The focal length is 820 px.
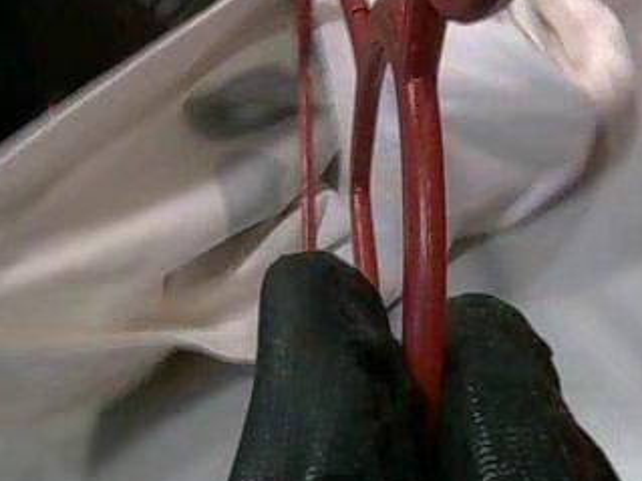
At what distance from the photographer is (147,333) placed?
291mm

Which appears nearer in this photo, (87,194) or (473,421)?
(473,421)

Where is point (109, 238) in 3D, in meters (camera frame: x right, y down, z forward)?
(-0.071, 0.000, 0.276)

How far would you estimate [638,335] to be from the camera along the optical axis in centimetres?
21.3

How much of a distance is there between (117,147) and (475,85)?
11.8 centimetres

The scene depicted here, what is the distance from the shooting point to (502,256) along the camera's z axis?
27.3 centimetres

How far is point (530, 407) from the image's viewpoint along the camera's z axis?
0.226 ft

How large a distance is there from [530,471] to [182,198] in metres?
0.240

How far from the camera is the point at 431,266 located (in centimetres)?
7.9

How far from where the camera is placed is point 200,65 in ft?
0.914

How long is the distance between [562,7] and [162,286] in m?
0.176

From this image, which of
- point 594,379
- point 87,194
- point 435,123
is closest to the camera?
point 435,123

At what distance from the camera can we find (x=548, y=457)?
0.210ft

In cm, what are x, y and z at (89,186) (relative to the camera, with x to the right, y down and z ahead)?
(-7.6, -1.8, 26.9)

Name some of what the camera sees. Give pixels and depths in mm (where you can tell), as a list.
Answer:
- shirt (137, 252): 282 mm
- hanger wire (423, 170)

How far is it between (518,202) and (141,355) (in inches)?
5.68

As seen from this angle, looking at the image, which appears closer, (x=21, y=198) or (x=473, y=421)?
(x=473, y=421)

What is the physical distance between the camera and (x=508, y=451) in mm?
65
